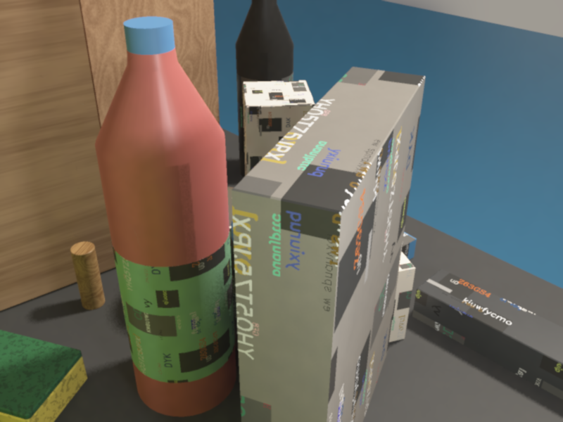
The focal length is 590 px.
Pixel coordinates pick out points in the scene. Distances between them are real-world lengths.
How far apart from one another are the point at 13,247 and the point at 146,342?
8.32 inches

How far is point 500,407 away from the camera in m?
0.50

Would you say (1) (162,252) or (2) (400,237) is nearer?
(1) (162,252)

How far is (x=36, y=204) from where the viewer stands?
0.57m

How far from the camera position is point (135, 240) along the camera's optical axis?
0.40 m

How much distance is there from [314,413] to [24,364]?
0.28 m

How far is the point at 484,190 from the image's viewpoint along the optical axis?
8.501 ft

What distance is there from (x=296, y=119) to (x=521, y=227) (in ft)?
6.60

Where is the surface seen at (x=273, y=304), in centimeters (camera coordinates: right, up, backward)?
(-0.4, -4.8, -30.3)

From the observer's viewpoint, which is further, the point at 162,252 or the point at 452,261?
the point at 452,261

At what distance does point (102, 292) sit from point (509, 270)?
1.459ft

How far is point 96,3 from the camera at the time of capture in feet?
1.78

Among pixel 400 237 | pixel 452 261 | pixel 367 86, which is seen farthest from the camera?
pixel 452 261

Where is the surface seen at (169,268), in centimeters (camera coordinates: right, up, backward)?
(-7.8, -4.0, -41.2)

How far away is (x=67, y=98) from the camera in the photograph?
548 millimetres

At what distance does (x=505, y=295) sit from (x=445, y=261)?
78 millimetres

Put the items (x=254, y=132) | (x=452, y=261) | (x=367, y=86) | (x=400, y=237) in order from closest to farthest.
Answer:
(x=367, y=86), (x=400, y=237), (x=254, y=132), (x=452, y=261)

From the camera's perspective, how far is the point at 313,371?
0.32 m

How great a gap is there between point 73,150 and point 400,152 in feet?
1.11

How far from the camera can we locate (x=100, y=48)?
22.11 inches

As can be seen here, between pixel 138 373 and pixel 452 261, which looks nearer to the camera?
pixel 138 373

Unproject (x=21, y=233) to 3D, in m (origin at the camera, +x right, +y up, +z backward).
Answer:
(-0.254, -0.022, -0.577)

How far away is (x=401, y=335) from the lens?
0.57m
